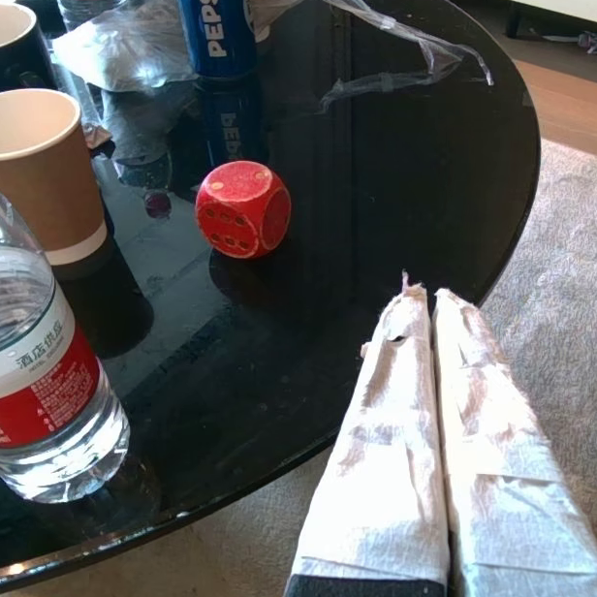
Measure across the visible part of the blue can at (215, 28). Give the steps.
Real size ≈ 6.3 cm
Opposite edges: (185, 35), (251, 21)
Apparent size = √((251 - 185)² + (35 - 21)²) = 67 px
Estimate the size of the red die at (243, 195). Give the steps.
Real size ≈ 6.6 cm
Opposite edges: (243, 161), (243, 257)
Apparent size = 257 - 161 = 96 px
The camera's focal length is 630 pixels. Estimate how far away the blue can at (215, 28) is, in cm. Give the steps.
Distance from the camera = focal length × real size / apparent size = 630 × 6.3 / 67 = 59.2 cm
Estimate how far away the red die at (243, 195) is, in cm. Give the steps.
Distance from the camera = focal length × real size / apparent size = 630 × 6.6 / 96 = 43.3 cm
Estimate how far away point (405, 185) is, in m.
0.505
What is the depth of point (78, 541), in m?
0.309
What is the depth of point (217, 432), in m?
0.354
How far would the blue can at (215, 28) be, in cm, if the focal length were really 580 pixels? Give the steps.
Distance from the camera = focal length × real size / apparent size = 580 × 6.3 / 67 = 54.5 cm
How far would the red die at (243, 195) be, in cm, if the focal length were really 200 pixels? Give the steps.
Distance from the camera = focal length × real size / apparent size = 200 × 6.6 / 96 = 13.8 cm
